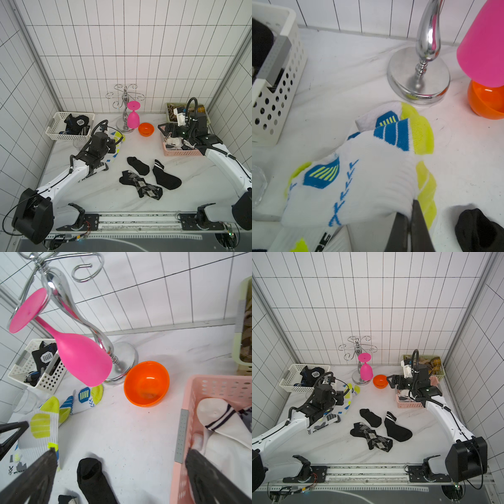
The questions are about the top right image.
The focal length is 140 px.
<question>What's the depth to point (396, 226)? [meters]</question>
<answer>0.067 meters</answer>
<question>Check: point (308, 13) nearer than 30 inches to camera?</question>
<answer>Yep</answer>
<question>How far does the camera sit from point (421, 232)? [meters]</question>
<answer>0.063 meters</answer>
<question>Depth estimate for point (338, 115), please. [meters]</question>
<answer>0.276 meters</answer>
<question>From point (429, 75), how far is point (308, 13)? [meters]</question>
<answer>0.332 meters</answer>
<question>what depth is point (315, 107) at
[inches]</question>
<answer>11.1 inches</answer>
